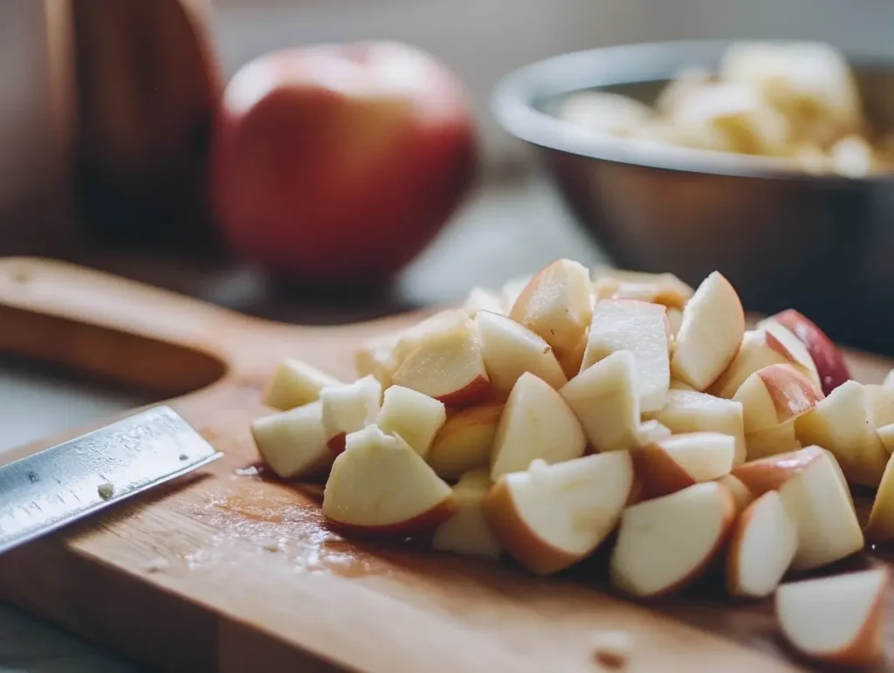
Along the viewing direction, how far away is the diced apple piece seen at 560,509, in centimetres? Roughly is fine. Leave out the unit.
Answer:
30
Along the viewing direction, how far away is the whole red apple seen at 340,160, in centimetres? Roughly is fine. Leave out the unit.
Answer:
46
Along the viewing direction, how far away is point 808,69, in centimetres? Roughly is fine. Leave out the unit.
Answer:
47
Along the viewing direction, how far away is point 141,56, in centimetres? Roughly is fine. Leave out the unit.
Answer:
49
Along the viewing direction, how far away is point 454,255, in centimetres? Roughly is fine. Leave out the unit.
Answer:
54
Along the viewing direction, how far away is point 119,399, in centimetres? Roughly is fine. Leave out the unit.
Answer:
40
